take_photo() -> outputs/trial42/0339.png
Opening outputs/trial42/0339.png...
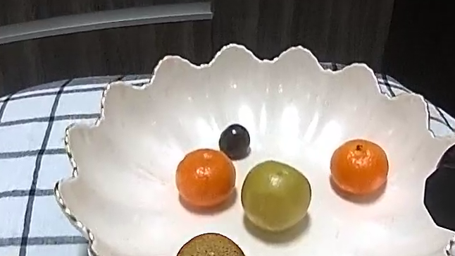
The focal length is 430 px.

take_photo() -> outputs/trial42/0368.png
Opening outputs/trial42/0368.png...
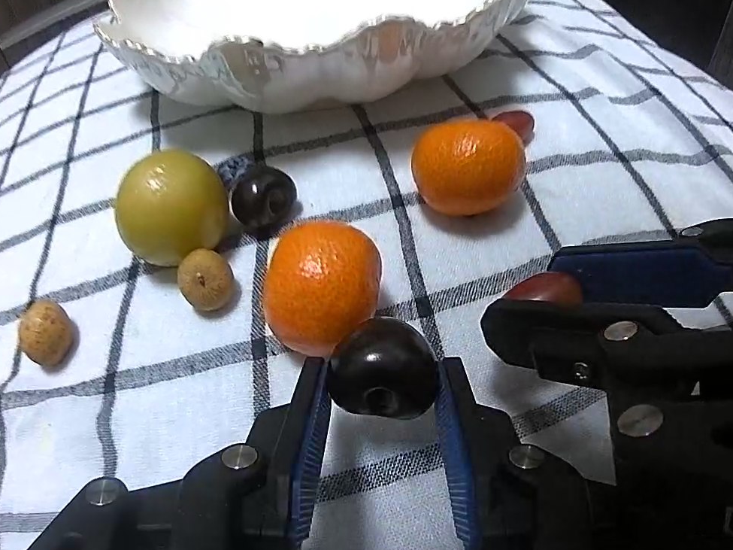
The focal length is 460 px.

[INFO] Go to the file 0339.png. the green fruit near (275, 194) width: 47 mm
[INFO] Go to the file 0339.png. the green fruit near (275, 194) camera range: 277 mm
